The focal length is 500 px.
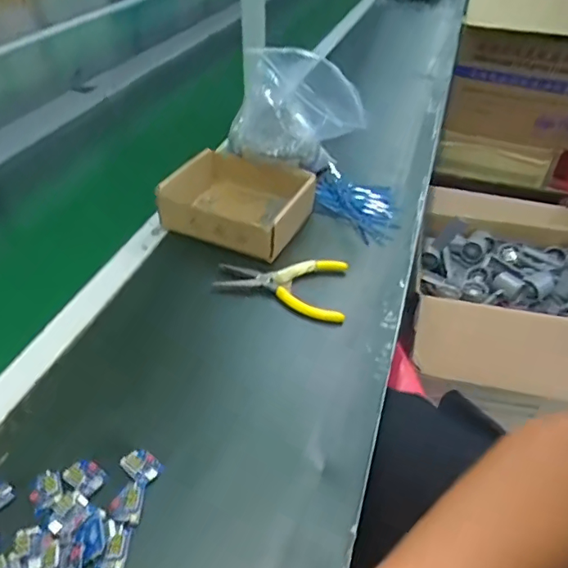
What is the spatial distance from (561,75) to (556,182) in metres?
0.78

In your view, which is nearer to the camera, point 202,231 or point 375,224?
point 202,231

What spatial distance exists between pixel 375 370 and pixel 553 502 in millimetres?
198

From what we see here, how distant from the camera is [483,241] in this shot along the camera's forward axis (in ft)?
4.26

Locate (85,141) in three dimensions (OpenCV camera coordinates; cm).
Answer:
(-49.4, -35.5, 124.8)

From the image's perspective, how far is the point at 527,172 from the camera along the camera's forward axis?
1855mm

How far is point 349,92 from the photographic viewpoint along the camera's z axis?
648 mm

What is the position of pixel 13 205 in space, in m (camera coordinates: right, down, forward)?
(-0.720, -0.210, 1.334)

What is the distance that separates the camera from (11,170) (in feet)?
4.20

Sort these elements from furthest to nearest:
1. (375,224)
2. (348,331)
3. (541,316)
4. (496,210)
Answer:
(496,210) → (541,316) → (375,224) → (348,331)

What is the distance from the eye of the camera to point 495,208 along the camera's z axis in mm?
1625

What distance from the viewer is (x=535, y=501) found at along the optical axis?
0.32 metres

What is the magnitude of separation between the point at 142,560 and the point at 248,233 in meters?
0.34

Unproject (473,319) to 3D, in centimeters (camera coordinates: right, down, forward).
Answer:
(41.4, 7.8, 109.5)

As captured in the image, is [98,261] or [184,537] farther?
[98,261]

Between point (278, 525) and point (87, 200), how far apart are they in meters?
1.17

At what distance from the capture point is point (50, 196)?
4.433 ft

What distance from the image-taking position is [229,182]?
2.371 feet

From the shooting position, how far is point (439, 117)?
3.363 ft

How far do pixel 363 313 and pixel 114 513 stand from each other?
315 millimetres

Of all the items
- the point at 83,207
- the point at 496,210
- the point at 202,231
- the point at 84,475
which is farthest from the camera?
the point at 496,210

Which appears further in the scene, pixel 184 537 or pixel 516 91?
pixel 516 91

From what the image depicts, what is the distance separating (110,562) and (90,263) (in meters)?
1.22
